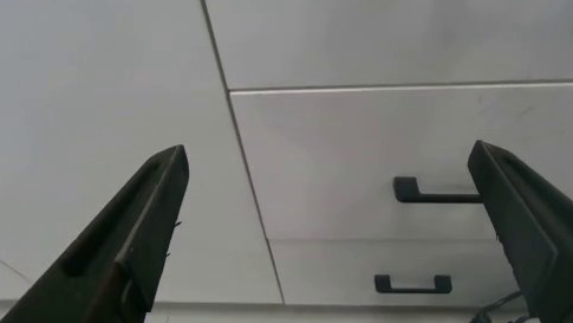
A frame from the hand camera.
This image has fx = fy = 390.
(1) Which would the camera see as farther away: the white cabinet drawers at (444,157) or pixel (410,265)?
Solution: Pixel (410,265) is deeper.
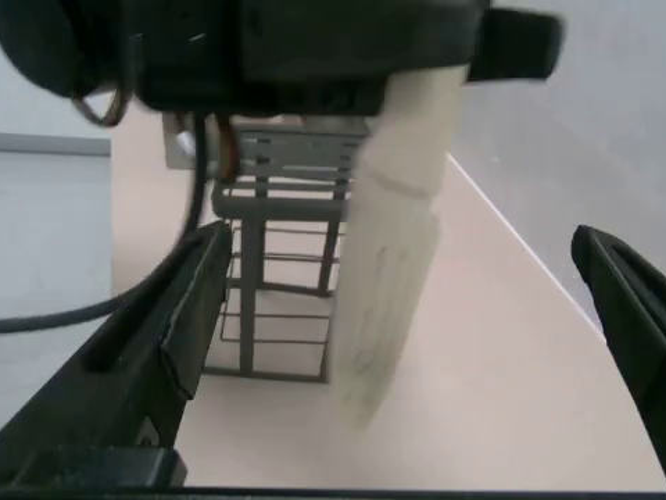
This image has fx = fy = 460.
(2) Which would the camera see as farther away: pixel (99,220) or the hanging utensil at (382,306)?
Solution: Pixel (99,220) is deeper.
